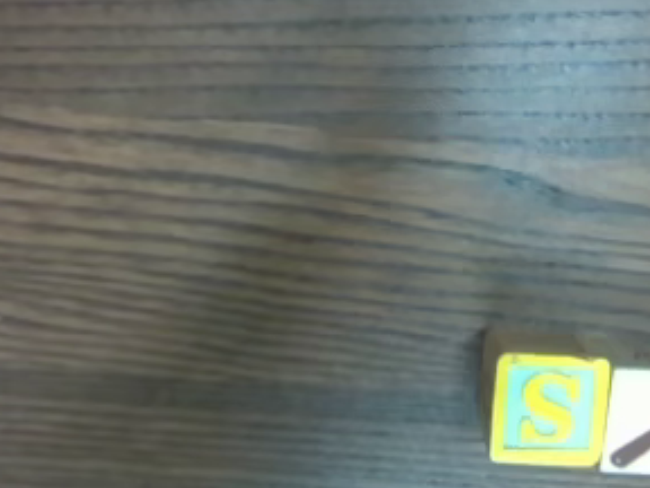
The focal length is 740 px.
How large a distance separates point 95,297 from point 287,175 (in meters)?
0.06

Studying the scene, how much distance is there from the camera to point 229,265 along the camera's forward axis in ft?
0.70

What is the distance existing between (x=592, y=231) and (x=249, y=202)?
96 millimetres

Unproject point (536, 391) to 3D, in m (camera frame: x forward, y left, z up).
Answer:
(0.177, -0.053, -0.037)

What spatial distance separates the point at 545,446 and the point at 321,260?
0.08 meters

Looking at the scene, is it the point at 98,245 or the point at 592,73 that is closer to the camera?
the point at 592,73

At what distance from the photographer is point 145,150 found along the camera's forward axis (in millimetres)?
212

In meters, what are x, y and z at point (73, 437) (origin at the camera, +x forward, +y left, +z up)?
(0.225, 0.071, -0.056)

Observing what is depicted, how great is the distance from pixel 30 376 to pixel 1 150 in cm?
6.2

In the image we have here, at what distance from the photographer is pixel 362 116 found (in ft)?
0.67

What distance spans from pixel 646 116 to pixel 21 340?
18.5 centimetres

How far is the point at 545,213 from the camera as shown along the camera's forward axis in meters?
0.20

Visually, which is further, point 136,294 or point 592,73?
point 136,294

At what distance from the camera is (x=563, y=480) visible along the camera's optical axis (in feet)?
0.69

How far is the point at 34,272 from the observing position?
21.9 cm

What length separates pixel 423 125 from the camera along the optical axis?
0.662 ft

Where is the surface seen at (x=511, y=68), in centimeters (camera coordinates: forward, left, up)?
(19.7, -5.1, 4.7)

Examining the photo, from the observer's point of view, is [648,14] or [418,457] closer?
[648,14]

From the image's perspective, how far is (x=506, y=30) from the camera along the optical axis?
0.20 meters

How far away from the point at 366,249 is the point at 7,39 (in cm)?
10.6

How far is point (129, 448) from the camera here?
0.22 m
